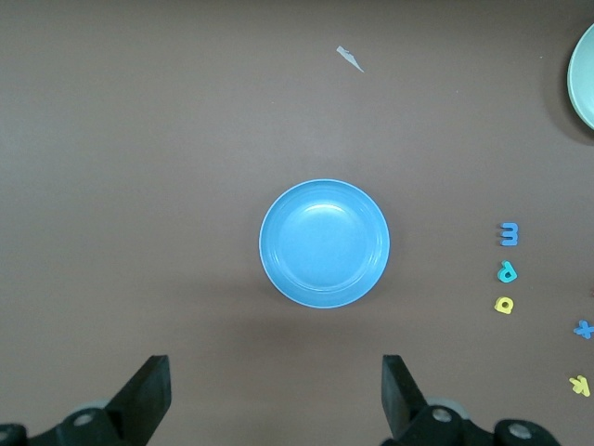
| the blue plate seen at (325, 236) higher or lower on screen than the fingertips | higher |
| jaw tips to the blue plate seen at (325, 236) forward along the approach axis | 40.1cm |
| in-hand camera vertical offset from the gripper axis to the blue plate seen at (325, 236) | up: 1.3cm |
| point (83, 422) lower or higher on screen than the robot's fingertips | lower |
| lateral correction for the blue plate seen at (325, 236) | right: 4.9cm |
